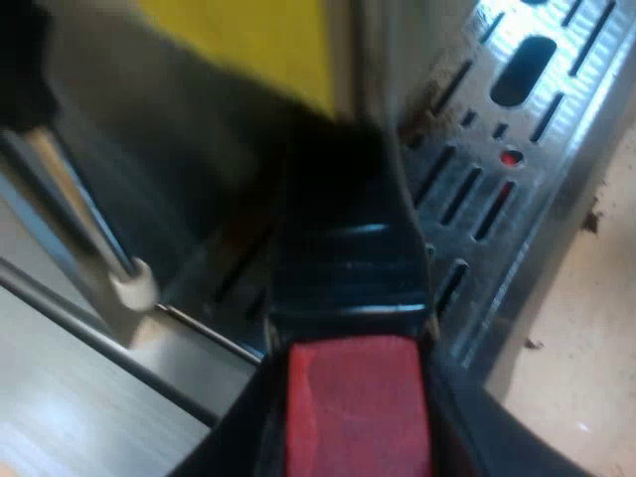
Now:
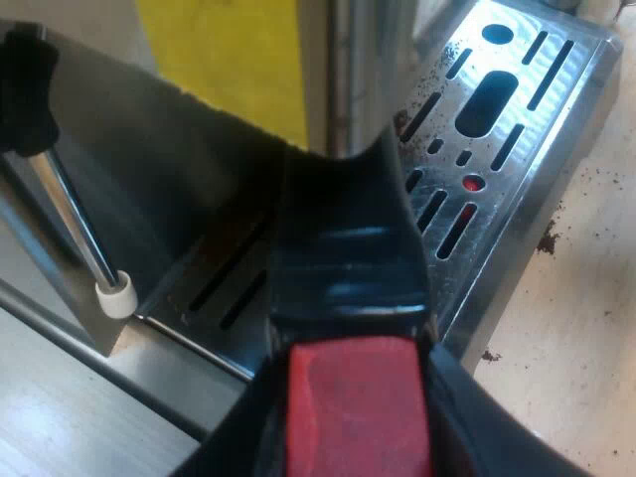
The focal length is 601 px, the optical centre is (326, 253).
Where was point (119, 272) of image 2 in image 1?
[136, 260]
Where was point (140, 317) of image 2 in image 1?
[163, 308]
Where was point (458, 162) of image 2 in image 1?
[494, 136]
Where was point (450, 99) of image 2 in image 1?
[484, 67]
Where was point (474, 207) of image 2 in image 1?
[513, 184]
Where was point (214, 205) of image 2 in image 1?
[235, 187]
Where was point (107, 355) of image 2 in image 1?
[128, 346]
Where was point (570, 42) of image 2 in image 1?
[613, 3]
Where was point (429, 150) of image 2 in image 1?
[463, 123]
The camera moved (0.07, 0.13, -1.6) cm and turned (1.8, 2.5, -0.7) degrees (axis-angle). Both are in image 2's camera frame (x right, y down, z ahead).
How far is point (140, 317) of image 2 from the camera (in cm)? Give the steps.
Same point in image 1: (163, 308)
Lens distortion: small
Corrected for the turn = (163, 308) rotated by (-1.8, -2.5, 0.7) degrees = (133, 326)
Disparity in y = 326 − 317 = 9 px, too small to triangulate
Estimated depth ≈ 25.4 cm
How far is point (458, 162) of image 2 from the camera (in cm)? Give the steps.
Same point in image 1: (494, 136)
Lens distortion: small
Corrected for the turn = (494, 136) rotated by (-1.8, -2.5, 0.7) degrees = (466, 159)
Disparity in x = 466 − 458 = 8 px, too small to triangulate
Estimated depth ≈ 30.4 cm
